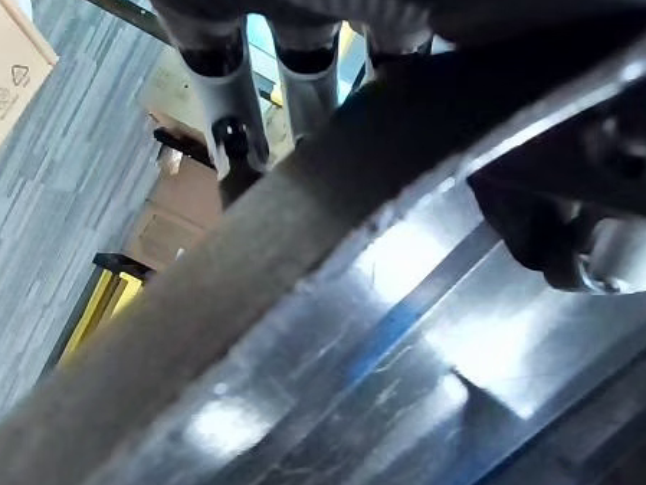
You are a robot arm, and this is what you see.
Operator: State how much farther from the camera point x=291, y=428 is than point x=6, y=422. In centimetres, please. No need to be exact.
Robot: 4 cm
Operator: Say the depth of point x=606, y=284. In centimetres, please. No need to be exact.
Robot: 9 cm
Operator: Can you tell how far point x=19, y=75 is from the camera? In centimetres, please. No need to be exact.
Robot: 48 cm
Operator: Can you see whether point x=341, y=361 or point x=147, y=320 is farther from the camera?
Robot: Point x=341, y=361
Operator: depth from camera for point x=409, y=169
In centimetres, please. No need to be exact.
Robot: 6 cm
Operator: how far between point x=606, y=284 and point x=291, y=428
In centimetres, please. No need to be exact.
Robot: 9 cm
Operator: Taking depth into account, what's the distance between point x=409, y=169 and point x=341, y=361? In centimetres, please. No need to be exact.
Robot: 8 cm
